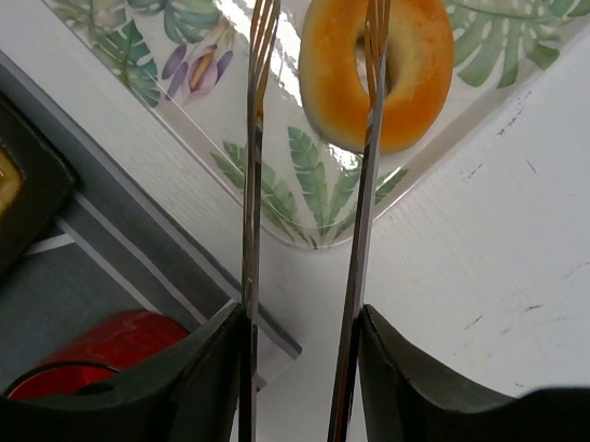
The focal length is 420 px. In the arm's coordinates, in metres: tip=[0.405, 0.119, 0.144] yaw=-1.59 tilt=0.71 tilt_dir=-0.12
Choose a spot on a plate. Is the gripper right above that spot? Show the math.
Plate: pixel (176, 51)
Going straight down, the gripper lands at: (292, 253)
Offset right in the image ≈ -0.066 m
Offset up in the image ≈ 0.120 m
Image right, in the arm's axes = (cos(yaw), sin(yaw)) = (cos(-1.59), sin(-1.59)) = (-0.019, -1.000)
Image up, in the arm's axes = (-sin(yaw), cos(yaw)) = (1.000, -0.019)
Move = offset right × image right + offset up × image up = -0.066 × (-0.019, -1.000) + 0.120 × (1.000, -0.019) = (0.121, 0.064) m
Goal = tip + move = (0.405, 0.119) + (0.121, 0.064) = (0.526, 0.183) m
Distance to move = √(0.121² + 0.064²) = 0.137 m
Lined up (within 0.02 m)? 0.137 ≥ 0.02, so no
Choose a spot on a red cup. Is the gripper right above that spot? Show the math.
Red cup: pixel (131, 336)
Going straight down, the gripper lands at: (292, 253)
Offset right in the image ≈ -0.090 m
Offset up in the image ≈ -0.039 m
Image right, in the arm's axes = (cos(yaw), sin(yaw)) = (cos(-1.59), sin(-1.59)) = (-0.019, -1.000)
Image up, in the arm's axes = (-sin(yaw), cos(yaw)) = (1.000, -0.019)
Move = offset right × image right + offset up × image up = -0.090 × (-0.019, -1.000) + (-0.039) × (1.000, -0.019) = (-0.037, 0.091) m
Goal = tip + move = (0.405, 0.119) + (-0.037, 0.091) = (0.368, 0.210) m
Distance to move = √((-0.037)² + 0.091²) = 0.098 m
Lined up (within 0.02 m)? 0.098 ≥ 0.02, so no
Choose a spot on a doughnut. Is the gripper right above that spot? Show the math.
Doughnut: pixel (334, 97)
Going straight down, the gripper lands at: (292, 253)
Offset right in the image ≈ 0.021 m
Offset up in the image ≈ 0.089 m
Image right, in the arm's axes = (cos(yaw), sin(yaw)) = (cos(-1.59), sin(-1.59)) = (-0.019, -1.000)
Image up, in the arm's axes = (-sin(yaw), cos(yaw)) = (1.000, -0.019)
Move = offset right × image right + offset up × image up = 0.021 × (-0.019, -1.000) + 0.089 × (1.000, -0.019) = (0.089, -0.023) m
Goal = tip + move = (0.405, 0.119) + (0.089, -0.023) = (0.494, 0.096) m
Distance to move = √(0.089² + (-0.023)²) = 0.092 m
Lined up (within 0.02 m)? 0.092 ≥ 0.02, so no
